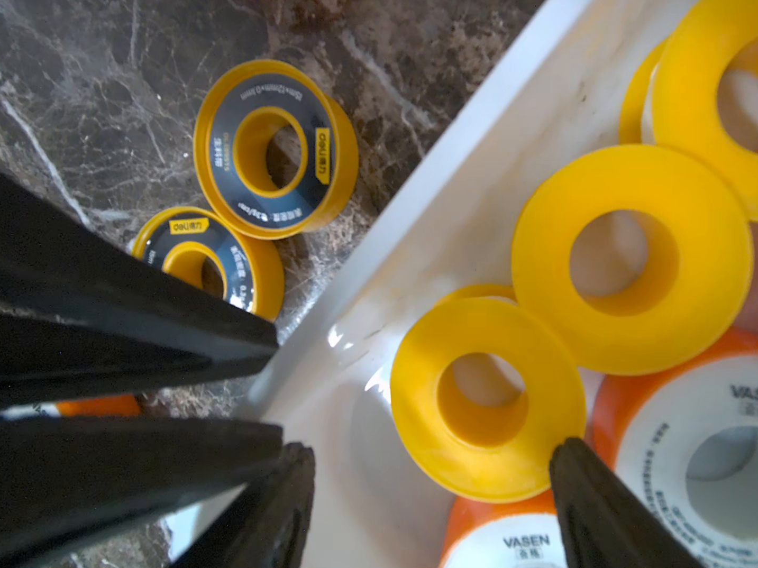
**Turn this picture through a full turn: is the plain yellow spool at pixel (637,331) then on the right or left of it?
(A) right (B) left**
A

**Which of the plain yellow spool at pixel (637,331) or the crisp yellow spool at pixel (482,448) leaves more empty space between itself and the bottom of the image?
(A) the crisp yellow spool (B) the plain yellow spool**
B

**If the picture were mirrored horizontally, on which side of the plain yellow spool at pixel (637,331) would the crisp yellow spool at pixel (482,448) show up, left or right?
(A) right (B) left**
A

